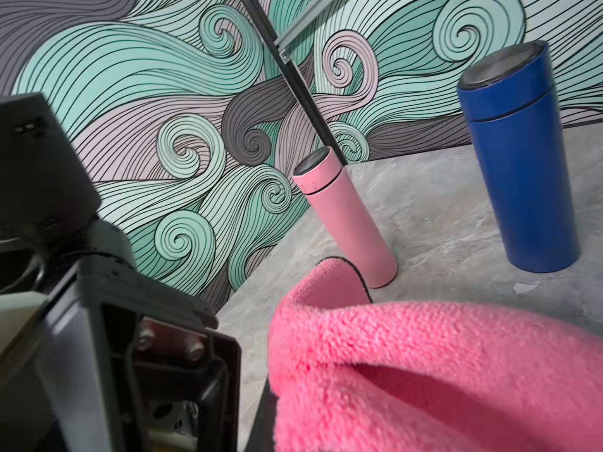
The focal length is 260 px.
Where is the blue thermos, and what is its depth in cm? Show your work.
Location: (518, 160)
Endpoints: (499, 49), (539, 273)
Apparent size = √((539 − 499)² + (273 − 49)²) = 228 px
Actual size ≈ 23.0 cm
Distance from the camera = focal length × actual size / apparent size = 260 × 23.0 / 228 = 26.2 cm
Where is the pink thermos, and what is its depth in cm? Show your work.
Location: (345, 217)
Endpoints: (329, 232), (365, 207)
Apparent size = √((365 − 329)² + (232 − 207)²) = 44 px
Actual size ≈ 6.2 cm
Distance from the camera = focal length × actual size / apparent size = 260 × 6.2 / 44 = 36.6 cm
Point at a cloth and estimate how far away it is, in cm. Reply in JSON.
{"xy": [433, 382], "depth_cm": 5.7}
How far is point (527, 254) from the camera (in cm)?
29.6
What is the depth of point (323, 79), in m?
0.764
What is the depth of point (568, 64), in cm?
41.6
